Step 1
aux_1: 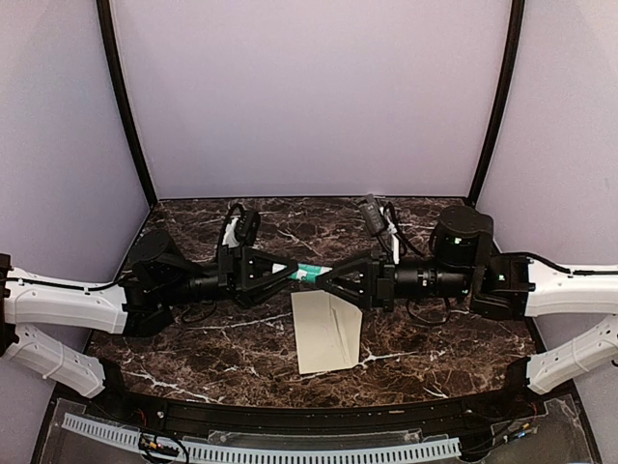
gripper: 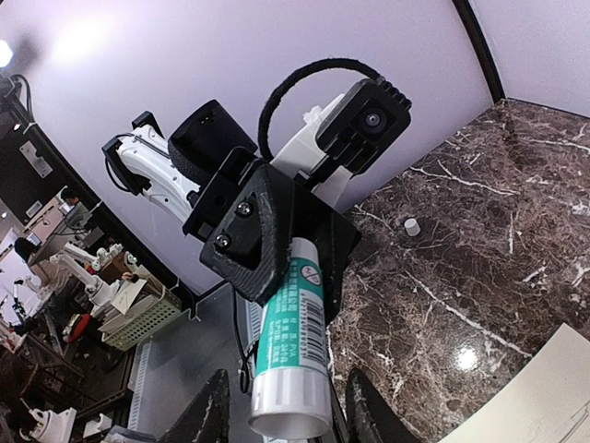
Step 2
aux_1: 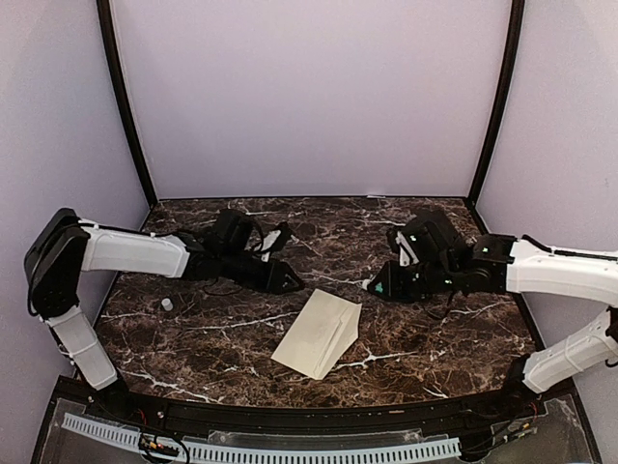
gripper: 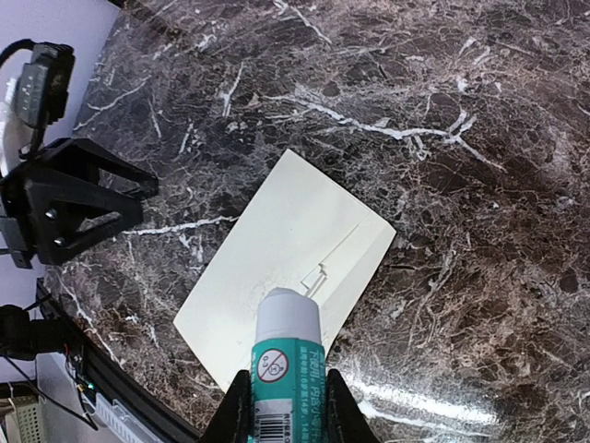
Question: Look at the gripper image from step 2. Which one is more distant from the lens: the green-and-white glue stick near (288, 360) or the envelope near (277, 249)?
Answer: I'd go with the envelope.

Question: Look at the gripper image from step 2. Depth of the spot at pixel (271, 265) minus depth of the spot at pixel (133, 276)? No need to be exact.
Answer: My estimate is -0.10 metres.

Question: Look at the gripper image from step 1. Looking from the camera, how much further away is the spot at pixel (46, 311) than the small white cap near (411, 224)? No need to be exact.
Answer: Estimated 2.12 metres.

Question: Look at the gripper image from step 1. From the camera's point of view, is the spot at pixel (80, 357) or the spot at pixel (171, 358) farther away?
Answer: The spot at pixel (80, 357), by depth.

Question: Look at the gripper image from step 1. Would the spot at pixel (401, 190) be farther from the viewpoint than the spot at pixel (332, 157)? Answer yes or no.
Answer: yes

